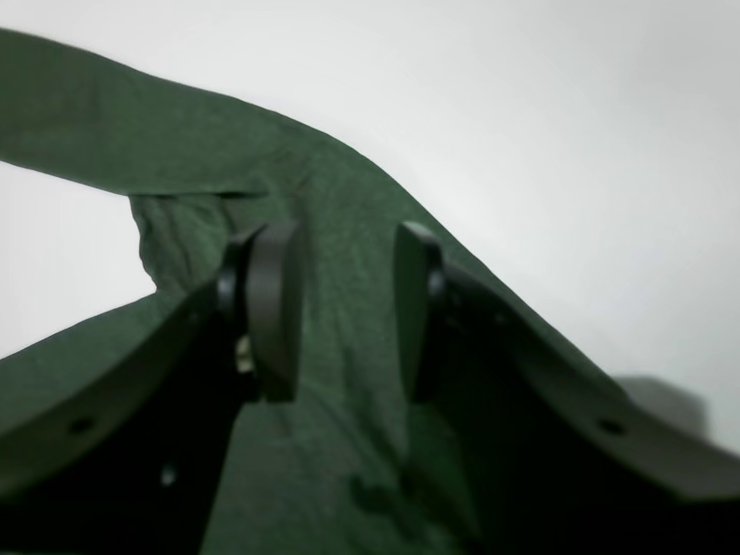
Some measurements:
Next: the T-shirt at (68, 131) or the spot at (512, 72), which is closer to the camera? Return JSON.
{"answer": "spot at (512, 72)"}
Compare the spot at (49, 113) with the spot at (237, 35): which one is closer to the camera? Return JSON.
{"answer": "spot at (237, 35)"}
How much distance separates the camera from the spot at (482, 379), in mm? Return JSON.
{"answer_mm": 76}
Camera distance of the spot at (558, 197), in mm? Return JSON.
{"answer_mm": 206}
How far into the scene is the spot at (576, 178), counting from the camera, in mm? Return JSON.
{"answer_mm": 205}
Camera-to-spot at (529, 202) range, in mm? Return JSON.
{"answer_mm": 210}
